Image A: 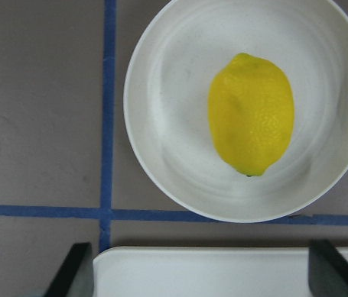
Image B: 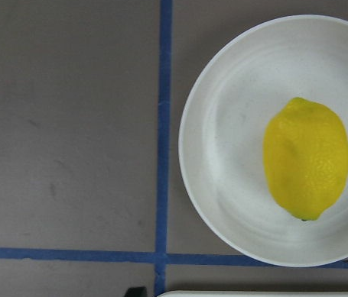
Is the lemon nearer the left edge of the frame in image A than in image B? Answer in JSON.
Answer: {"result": "yes"}
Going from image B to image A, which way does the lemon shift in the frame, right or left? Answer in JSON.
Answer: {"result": "left"}
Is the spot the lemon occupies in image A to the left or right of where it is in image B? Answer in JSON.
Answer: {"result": "left"}
